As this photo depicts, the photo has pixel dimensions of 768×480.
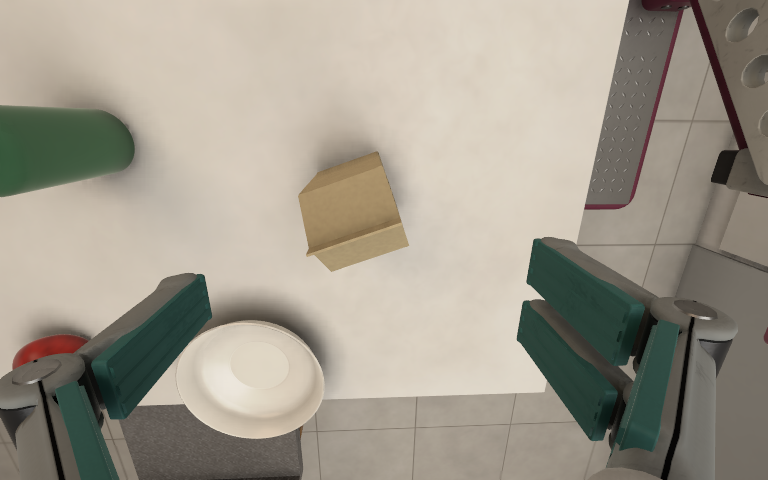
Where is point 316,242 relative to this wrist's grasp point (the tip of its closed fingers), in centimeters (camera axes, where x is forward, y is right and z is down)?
(14.3, -4.9, -1.8)

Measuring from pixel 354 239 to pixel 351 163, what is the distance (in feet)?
0.489

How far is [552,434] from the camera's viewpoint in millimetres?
1618

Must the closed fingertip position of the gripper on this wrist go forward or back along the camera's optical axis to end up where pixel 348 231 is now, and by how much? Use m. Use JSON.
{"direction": "forward", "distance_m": 0.142}

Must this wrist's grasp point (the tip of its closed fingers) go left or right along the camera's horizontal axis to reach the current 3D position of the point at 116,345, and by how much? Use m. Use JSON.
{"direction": "left", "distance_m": 0.061}

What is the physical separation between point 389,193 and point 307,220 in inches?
2.84

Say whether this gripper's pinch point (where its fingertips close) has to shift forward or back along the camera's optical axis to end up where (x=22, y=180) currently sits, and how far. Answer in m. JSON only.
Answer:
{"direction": "forward", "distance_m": 0.141}

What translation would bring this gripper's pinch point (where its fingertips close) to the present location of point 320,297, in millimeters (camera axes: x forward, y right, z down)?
(345, -84, 61)

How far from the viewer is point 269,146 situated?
15.80 inches

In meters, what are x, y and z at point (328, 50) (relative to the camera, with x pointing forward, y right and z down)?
(0.370, -0.061, -0.209)

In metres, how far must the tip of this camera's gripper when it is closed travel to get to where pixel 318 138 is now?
0.315

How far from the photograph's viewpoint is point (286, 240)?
1.451 feet

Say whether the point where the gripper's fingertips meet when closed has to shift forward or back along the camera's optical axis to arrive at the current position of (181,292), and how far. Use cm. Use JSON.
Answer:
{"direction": "back", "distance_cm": 1.9}

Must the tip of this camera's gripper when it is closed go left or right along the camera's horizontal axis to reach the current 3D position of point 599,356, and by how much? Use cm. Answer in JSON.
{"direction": "right", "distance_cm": 7.0}

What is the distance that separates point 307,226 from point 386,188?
7.3cm

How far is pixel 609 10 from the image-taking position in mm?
371

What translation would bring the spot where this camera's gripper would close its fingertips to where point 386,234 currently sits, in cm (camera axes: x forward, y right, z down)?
(15.4, 0.8, -2.5)

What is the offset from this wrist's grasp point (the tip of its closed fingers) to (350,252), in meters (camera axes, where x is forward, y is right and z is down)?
(0.165, -0.024, -0.009)

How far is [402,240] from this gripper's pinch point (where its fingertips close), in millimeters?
174

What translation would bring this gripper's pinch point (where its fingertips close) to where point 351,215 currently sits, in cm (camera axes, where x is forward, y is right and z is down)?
(14.6, -2.1, -4.0)
